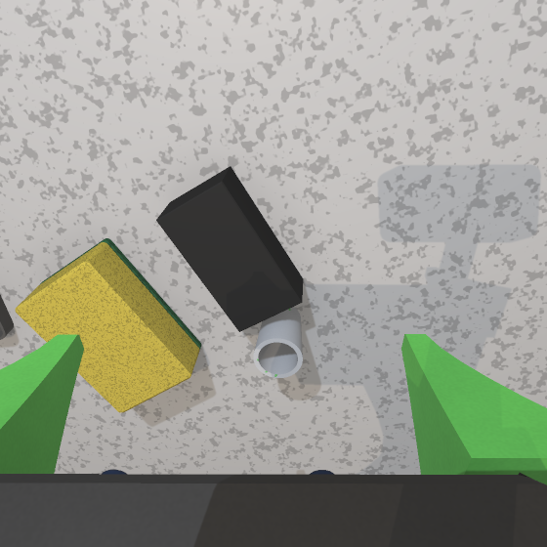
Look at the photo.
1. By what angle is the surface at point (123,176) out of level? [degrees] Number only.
0
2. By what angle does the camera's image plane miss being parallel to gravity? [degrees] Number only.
62
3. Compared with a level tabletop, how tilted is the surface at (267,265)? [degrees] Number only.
0
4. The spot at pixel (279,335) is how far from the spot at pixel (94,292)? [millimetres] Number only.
126
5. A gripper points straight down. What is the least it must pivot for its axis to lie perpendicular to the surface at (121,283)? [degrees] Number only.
90
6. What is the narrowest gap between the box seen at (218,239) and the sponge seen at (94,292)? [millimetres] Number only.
49
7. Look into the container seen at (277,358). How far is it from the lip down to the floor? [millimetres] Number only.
43
